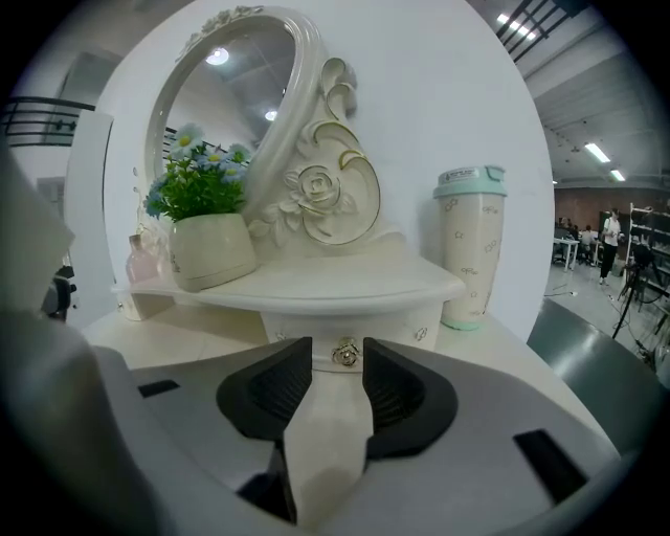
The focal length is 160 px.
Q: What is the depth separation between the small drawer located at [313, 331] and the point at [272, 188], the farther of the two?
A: ~3.2 inches
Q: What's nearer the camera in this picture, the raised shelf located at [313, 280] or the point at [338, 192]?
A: the raised shelf located at [313, 280]
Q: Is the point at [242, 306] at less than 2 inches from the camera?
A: nope
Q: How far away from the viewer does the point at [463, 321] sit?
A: ~6.2 inches
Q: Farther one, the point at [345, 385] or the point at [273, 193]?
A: the point at [273, 193]
